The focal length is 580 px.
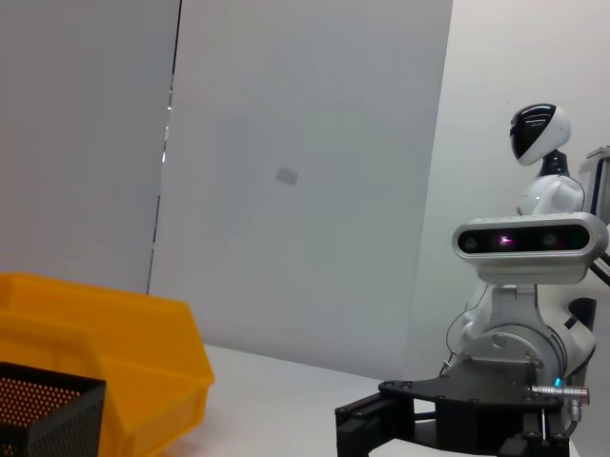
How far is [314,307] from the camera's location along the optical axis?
0.864 m

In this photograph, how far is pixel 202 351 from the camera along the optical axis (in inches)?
20.01

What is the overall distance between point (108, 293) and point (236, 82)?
454 mm

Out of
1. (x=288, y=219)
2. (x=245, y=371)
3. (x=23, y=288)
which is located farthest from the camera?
(x=288, y=219)

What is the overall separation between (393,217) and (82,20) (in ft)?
1.556

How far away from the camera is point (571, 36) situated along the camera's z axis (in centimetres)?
244.0

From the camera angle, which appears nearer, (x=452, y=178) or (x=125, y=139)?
(x=125, y=139)

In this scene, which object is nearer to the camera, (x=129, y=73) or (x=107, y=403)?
(x=107, y=403)

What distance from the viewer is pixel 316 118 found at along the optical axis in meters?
0.854

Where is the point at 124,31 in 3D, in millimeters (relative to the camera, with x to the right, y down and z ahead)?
(-226, -259, 760)

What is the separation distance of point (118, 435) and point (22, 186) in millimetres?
353

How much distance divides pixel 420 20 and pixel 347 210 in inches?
11.26

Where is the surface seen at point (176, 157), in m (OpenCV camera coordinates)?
(-0.188, -0.114, 0.898)

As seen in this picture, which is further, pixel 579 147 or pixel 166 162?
pixel 579 147

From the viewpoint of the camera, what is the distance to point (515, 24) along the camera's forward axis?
2474 millimetres

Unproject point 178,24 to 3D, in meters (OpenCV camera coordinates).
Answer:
(-0.183, -0.316, 0.891)

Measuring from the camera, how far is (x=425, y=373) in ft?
8.539

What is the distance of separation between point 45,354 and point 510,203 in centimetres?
238.5

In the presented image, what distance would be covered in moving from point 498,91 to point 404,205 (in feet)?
6.215

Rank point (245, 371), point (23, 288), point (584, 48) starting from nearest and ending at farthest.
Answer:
point (23, 288), point (245, 371), point (584, 48)

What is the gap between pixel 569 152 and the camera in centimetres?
245.2

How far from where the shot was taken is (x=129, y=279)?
85.7cm

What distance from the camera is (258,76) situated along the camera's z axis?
86.9 cm
